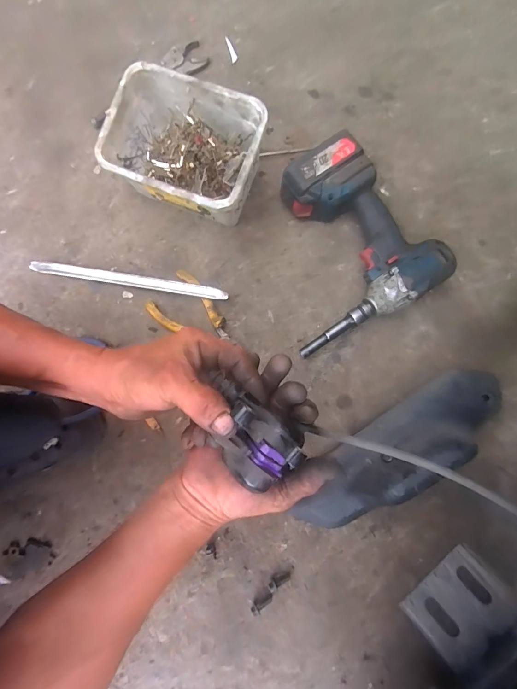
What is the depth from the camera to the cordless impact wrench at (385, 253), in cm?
48.1
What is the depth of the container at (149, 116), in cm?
48.1
